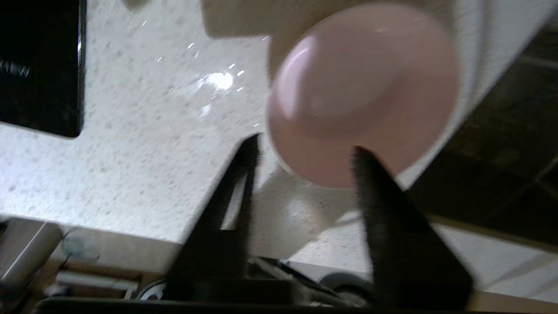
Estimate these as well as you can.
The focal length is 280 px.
Q: distance between the pink bowl at (x=362, y=91) and point (x=86, y=121) (meters)? Round it.
Answer: around 0.21 meters
Camera-to-pink bowl at (x=362, y=91) range (meters)? Round it.
Answer: around 0.23 meters
What's the as-the-crow-flies distance from point (x=463, y=76) to point (x=122, y=42) (meters)? Round it.
Answer: around 0.26 meters
How far from the camera would you say point (x=517, y=251) is (meters)? Round it.
Answer: around 0.39 meters
Determine whether point (x=215, y=157) is positioned at a distance of less than 0.1 meters from the camera. True or false?
Answer: false
Say the depth of point (x=291, y=107). Use meters. Round it.
Answer: around 0.22 meters
